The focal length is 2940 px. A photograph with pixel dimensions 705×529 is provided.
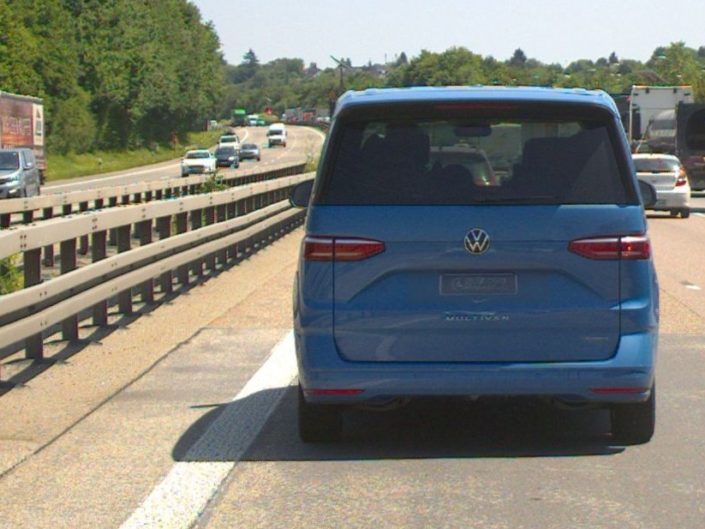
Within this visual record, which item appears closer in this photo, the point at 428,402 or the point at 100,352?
the point at 428,402

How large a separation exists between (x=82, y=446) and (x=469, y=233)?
274cm

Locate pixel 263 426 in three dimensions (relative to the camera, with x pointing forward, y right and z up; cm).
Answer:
(1651, -50, -90)

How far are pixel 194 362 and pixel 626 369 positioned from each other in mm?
7506

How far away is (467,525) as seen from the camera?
1218 centimetres

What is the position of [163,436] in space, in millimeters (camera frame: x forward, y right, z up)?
(16115, -1030, -929)

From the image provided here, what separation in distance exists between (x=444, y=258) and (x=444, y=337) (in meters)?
0.39

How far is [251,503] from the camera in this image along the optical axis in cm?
1296

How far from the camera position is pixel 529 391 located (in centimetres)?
1430

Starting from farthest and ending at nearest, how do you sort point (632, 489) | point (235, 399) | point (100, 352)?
point (100, 352) > point (235, 399) > point (632, 489)

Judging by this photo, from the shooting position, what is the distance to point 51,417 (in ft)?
57.3

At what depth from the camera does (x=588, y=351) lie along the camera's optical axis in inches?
566

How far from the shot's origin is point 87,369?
67.9 feet

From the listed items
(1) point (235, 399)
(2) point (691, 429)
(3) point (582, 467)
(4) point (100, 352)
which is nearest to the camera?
(3) point (582, 467)

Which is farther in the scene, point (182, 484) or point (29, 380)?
point (29, 380)

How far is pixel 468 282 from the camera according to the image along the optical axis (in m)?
14.4

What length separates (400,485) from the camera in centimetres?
1362

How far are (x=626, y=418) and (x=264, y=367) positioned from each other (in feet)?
19.8

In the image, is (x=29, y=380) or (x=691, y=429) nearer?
(x=691, y=429)

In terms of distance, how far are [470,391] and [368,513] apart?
190 centimetres

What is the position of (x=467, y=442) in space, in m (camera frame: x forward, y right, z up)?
(15.40, 0.60, -0.93)

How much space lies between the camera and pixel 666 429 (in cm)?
1480

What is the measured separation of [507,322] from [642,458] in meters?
1.02
